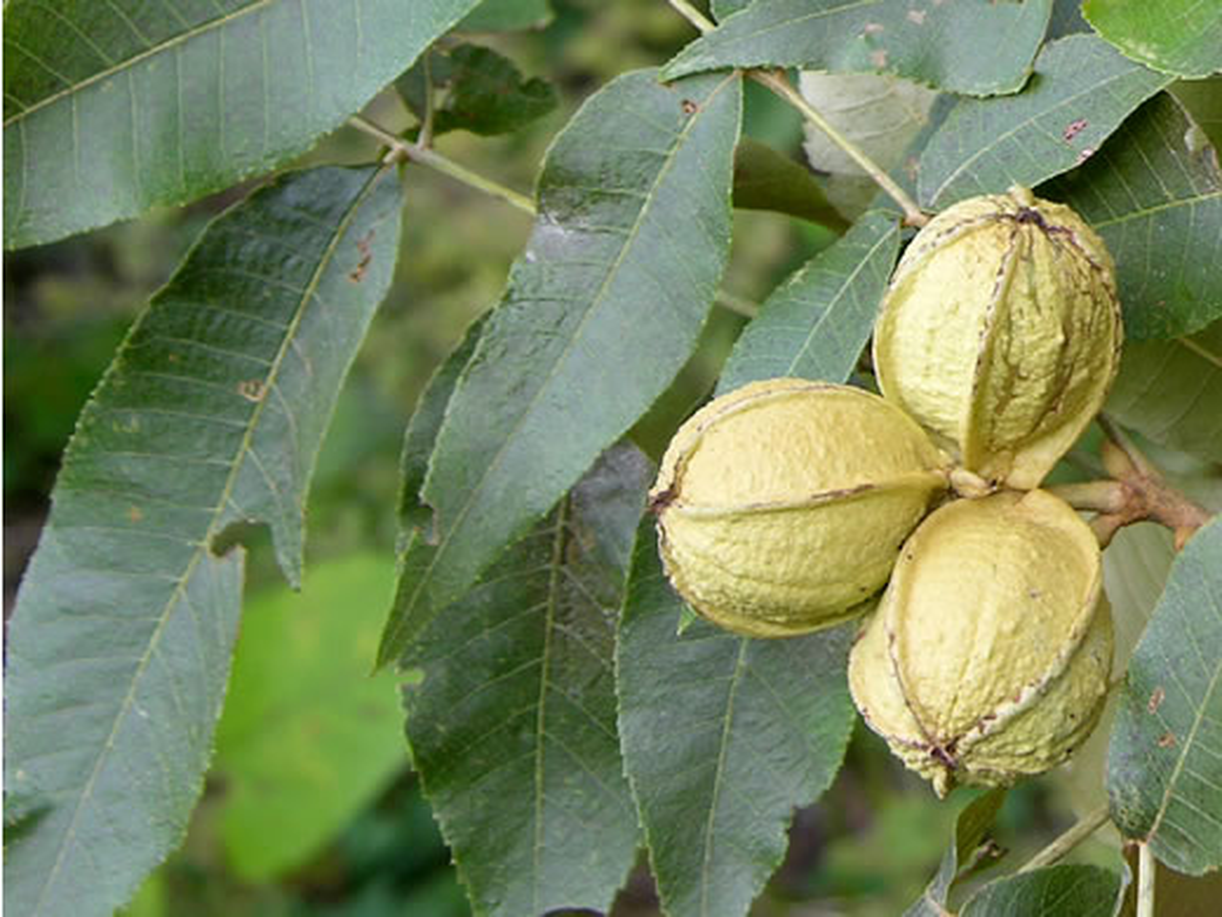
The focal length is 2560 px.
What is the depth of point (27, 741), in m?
0.419
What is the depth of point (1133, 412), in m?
0.403
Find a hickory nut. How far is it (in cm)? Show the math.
Location: (1002, 332)
Opposite edges: (995, 480), (1014, 189)
Size in pixels = sqrt((1014 - 995)**2 + (480 - 189)**2) = 292 px
Actual size ~ 4.0 cm
Distance from the camera = focal length * actual size / size in pixels = 2560 * 4.0 / 292 = 35.1 cm
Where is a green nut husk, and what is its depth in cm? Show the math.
Location: (988, 643)
Opposite edges: (934, 786), (1044, 492)
Size in pixels = sqrt((1044 - 934)**2 + (786 - 492)**2) = 314 px
Actual size ~ 4.2 cm
Distance from the camera = focal length * actual size / size in pixels = 2560 * 4.2 / 314 = 34.2 cm
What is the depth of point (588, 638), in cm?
42.7
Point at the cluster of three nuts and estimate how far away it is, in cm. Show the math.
Location: (889, 464)
Opposite edges: (884, 737), (988, 201)
Size in pixels = sqrt((988 - 884)**2 + (737 - 201)**2) = 546 px
Actual size ~ 7.4 cm
Distance from the camera = focal length * actual size / size in pixels = 2560 * 7.4 / 546 = 34.7 cm
